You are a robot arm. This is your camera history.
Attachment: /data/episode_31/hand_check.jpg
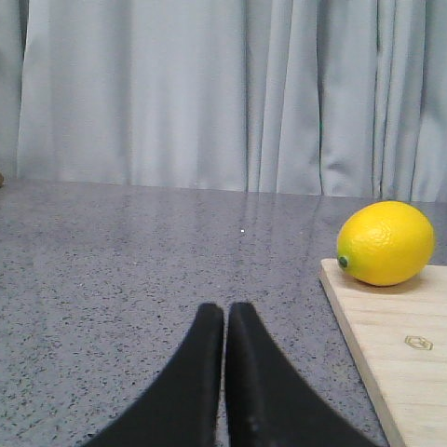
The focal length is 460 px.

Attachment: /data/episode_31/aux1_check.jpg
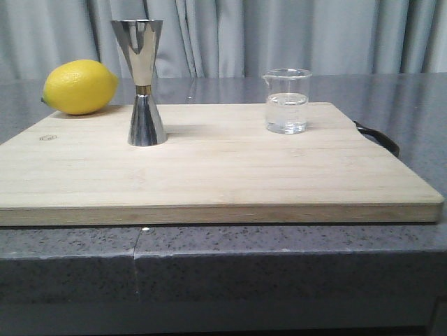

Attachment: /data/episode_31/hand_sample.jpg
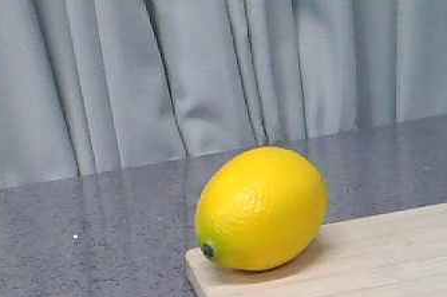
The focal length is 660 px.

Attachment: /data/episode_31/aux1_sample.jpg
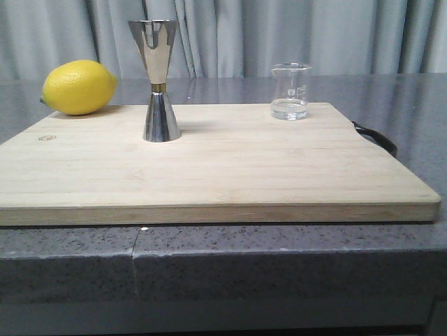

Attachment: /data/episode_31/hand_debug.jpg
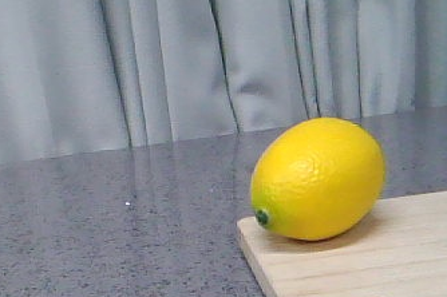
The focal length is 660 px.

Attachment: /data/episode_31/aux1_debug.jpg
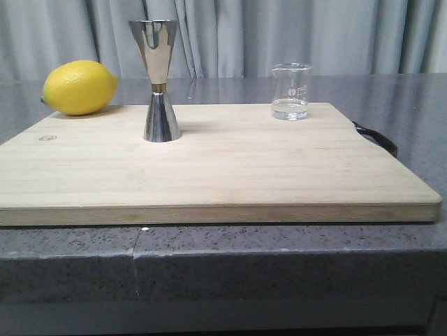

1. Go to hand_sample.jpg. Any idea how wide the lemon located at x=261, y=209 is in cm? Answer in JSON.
{"answer_cm": 7.6}
